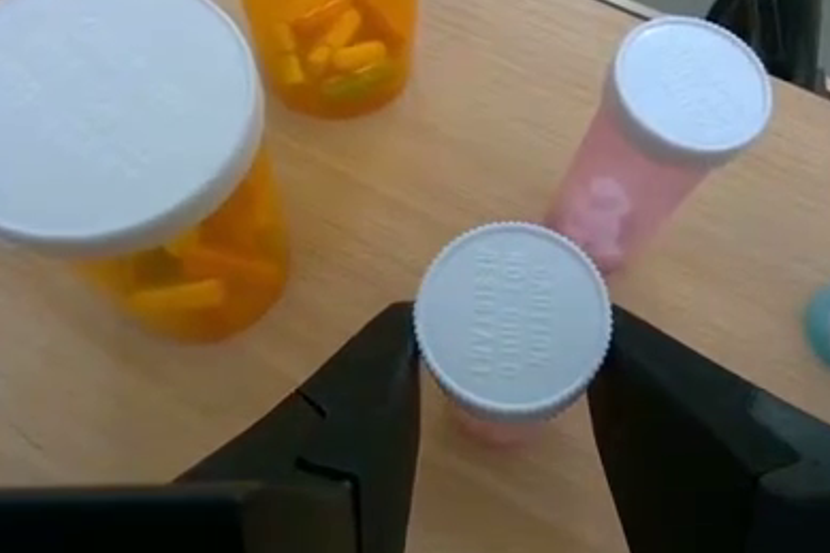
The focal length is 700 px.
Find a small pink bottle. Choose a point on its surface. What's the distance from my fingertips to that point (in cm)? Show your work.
Where the fingertips would meet: pixel (521, 342), depth ~ 10.9 cm
Small pink bottle: pixel (685, 105), depth ~ 10.9 cm
Forward = object depth - fingertip depth = 10.9 - 10.9 = 0.0 cm
Right of the fingertips ~ 2.6 cm
Down from the fingertips ~ -3.7 cm
Distance = sqrt(forward**2 + right**2 + down**2) = sqrt(0.0**2 + 2.6**2 + (-3.7)**2) = 4.5 cm
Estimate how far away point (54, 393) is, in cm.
14.1
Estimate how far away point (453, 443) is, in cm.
14.6
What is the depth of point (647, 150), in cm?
11.1
